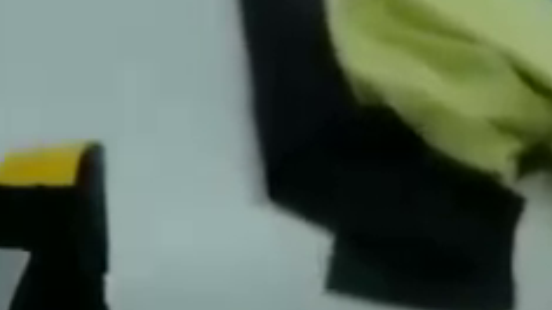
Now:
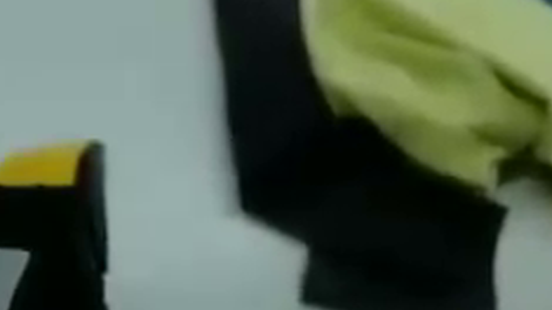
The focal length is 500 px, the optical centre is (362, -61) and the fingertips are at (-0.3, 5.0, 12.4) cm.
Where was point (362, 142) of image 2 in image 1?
[387, 131]
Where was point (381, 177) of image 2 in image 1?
[407, 166]
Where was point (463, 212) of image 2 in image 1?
[482, 201]
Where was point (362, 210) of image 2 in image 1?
[386, 198]
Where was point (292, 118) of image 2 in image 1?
[318, 108]
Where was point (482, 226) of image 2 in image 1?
[501, 216]
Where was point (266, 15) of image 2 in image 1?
[291, 9]
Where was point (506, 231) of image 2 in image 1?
[523, 221]
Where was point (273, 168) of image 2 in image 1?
[300, 157]
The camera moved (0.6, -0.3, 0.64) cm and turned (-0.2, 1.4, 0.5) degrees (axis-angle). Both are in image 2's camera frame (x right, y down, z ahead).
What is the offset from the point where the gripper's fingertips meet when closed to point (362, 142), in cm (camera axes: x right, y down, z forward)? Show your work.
Match in image 1: (387, 131)
Lens distortion: too large to triangulate
Depth by eye ≈ 20.8 cm
Right of the camera ≈ 0.0 cm
Down from the camera ≈ 9.0 cm
From the fingertips = (right, down, depth) - fingertips = (0.0, 9.0, 20.8) - (-0.3, 5.0, 12.4) = (0.3, 4.0, 8.4) cm
Between the fingers? no
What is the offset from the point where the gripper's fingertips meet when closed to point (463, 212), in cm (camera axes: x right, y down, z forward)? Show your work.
Match in image 1: (482, 201)
Lens distortion: noticeable, but triangulation still works here
With the camera's turn undone = (482, 201) rotated by (0.2, -1.4, -0.5) degrees = (471, 196)
Shift in y = 196 - 212 = -16 px
Pixels from centre = 196 - (-61) = 257 px
Depth = (focal length * move down - pixels from centre * move ahead) / shift = (500 * (-0.3) - 257 * 0.64) / (-16) = (-150 - 164.48) / (-16) = -314.48 / (-16) = 19.7 cm
Right of the camera ≈ 4.5 cm
Down from the camera ≈ 12.3 cm
From the fingertips = (right, down, depth) - fingertips = (4.5, 12.3, 19.7) - (-0.3, 5.0, 12.4) = (4.8, 7.3, 7.3) cm
Between the fingers? no
